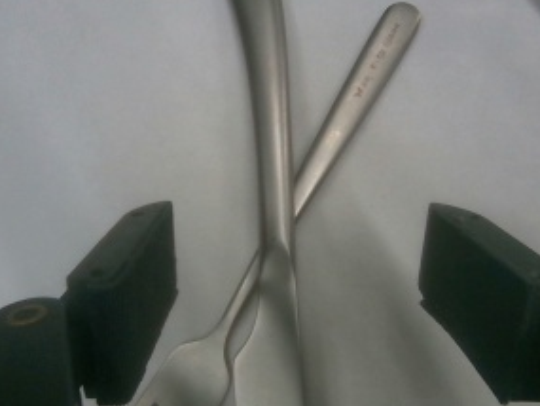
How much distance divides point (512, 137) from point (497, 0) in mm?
48

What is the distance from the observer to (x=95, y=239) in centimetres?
14.7

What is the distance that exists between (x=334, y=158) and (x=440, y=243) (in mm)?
56

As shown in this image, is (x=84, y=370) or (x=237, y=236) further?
(x=237, y=236)

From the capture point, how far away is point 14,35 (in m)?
0.16

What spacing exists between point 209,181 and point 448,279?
8.5cm

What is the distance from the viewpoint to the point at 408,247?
0.437 ft

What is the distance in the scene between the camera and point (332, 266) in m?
0.14

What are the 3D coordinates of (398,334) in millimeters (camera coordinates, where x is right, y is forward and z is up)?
(40, 130, -41)

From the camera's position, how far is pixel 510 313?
0.07 m

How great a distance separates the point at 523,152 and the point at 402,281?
5.7 cm

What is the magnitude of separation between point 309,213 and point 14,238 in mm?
110

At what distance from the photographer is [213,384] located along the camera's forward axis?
5.24 inches

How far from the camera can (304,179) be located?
139mm

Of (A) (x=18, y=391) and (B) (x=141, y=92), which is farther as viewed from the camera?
(B) (x=141, y=92)

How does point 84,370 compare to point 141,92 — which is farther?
point 141,92

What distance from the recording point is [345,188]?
0.453ft

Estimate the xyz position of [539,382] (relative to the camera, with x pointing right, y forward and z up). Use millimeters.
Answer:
(45, 70, -30)

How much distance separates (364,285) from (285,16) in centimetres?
9.9

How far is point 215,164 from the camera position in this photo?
14.5 centimetres

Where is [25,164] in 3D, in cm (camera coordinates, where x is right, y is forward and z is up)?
(-9.3, 15.4, 1.5)
